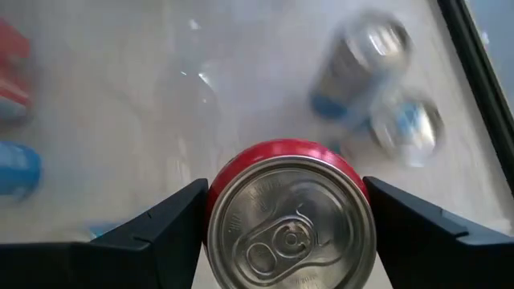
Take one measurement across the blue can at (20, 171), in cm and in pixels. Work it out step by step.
Physical size: about 5.7 cm
Opposite edges: (20, 144), (20, 199)
Size in the image = 199 - 144 = 55 px
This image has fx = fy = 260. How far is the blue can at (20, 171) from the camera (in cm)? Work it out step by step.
Distance = focal length * physical size / size in the image = 260 * 5.7 / 55 = 26.9 cm
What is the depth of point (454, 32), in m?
0.353
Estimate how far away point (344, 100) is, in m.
0.258
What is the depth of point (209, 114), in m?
0.315
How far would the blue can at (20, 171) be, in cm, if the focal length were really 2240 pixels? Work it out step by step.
Distance = focal length * physical size / size in the image = 2240 * 5.7 / 55 = 232.1 cm
